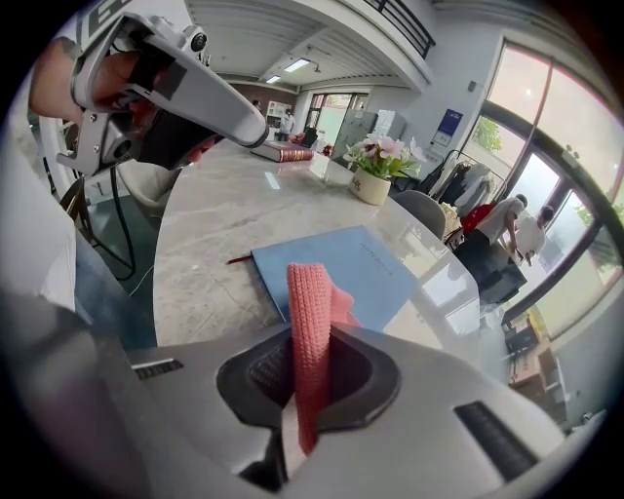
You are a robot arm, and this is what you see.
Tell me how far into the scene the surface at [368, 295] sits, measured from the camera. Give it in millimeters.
Somewhere near 167 millimeters.

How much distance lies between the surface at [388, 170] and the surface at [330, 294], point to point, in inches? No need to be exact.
I get 16 inches.

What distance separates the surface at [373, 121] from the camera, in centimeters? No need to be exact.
It's about 233 centimeters away.

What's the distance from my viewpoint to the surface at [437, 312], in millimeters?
The surface at [437, 312] sits about 183 millimeters away.

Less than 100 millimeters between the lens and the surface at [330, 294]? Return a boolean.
true

